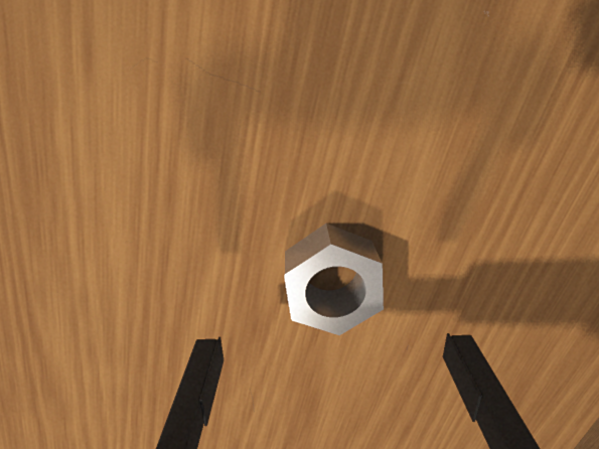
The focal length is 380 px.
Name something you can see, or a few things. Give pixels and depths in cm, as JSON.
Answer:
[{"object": "nut", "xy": [342, 300], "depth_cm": 16.6}]

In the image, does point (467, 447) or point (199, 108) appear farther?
point (467, 447)

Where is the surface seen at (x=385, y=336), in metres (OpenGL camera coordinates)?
(0.043, -0.057, -0.188)

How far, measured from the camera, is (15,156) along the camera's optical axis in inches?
5.79

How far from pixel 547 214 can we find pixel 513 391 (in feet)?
0.351

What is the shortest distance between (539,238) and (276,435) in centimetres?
17.4

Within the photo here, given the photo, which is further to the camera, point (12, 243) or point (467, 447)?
point (467, 447)

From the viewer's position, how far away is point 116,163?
149mm

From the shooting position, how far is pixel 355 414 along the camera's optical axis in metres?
0.210

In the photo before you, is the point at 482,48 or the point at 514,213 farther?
the point at 514,213

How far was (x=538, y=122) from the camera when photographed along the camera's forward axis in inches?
5.78

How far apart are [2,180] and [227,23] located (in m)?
0.107

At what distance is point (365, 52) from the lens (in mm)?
136

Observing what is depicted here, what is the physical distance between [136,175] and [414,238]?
0.389ft

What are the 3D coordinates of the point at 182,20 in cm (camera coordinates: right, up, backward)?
(-3.9, 6.8, -13.0)

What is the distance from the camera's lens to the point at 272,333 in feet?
0.606

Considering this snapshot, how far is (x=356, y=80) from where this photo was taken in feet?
0.456

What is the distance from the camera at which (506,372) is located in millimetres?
200
